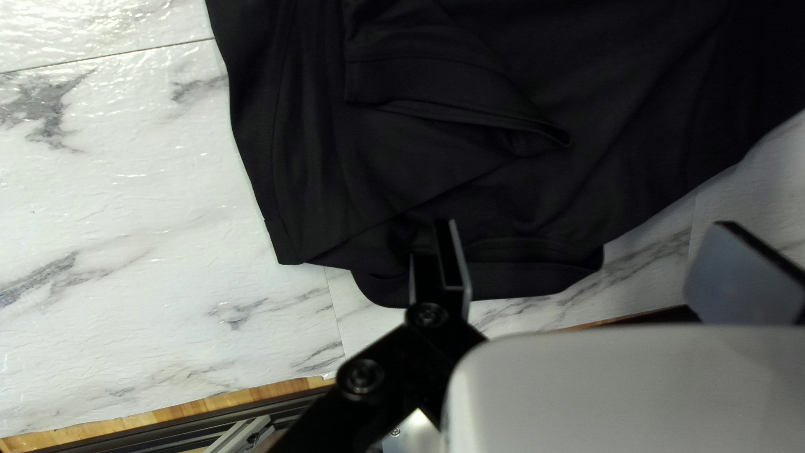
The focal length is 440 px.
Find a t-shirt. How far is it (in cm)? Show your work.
Position in the image: (519, 201)
Opposite edges: (240, 154), (745, 154)
Span in the image = 745 − 240 = 505 px
Actual span ≈ 36.7 cm
Distance = focal length × actual span ÷ span in the image = 440 × 36.7 ÷ 505 = 32.0 cm
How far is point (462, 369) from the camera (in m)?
0.077
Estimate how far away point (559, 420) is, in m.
0.065
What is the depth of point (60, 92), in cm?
27.4
